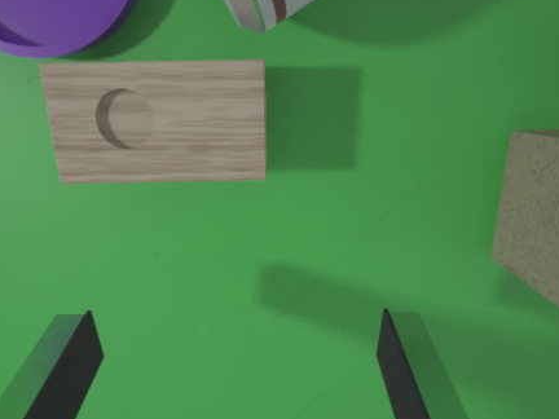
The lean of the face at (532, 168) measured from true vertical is 0 deg.
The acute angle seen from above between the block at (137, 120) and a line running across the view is 0 deg.
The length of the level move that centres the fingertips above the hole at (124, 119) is 6.7 cm.
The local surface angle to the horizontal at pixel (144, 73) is 0 deg.
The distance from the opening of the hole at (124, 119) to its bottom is 0.3 cm.
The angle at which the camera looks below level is 75 deg.
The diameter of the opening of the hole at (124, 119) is 1.7 cm.
